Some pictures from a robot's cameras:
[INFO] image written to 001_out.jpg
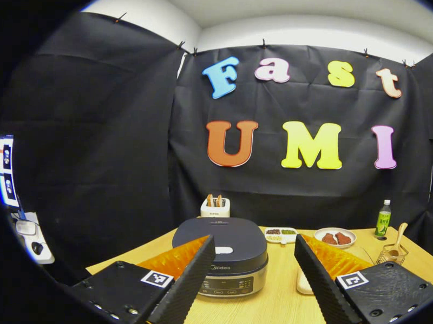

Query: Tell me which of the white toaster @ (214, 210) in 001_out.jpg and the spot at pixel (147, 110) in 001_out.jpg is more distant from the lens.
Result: For the white toaster @ (214, 210) in 001_out.jpg versus the spot at pixel (147, 110) in 001_out.jpg, the deeper object is the spot at pixel (147, 110) in 001_out.jpg.
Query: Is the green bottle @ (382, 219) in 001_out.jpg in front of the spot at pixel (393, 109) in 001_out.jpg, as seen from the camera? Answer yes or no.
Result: Yes
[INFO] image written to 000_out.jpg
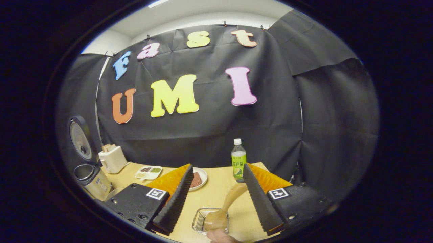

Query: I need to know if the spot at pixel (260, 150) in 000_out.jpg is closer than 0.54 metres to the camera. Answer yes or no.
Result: No
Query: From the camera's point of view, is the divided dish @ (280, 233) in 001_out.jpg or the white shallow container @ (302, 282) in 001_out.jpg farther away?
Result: For the white shallow container @ (302, 282) in 001_out.jpg versus the divided dish @ (280, 233) in 001_out.jpg, the deeper object is the divided dish.
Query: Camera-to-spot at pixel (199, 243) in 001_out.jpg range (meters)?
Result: As far as I can tell, the spot at pixel (199, 243) in 001_out.jpg is 0.134 metres from the camera.
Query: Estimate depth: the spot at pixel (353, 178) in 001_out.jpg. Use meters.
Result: The spot at pixel (353, 178) in 001_out.jpg lies at roughly 0.695 metres from the camera.
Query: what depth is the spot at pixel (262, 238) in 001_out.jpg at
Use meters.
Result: The distance between the lens and the spot at pixel (262, 238) in 001_out.jpg is 0.339 metres.
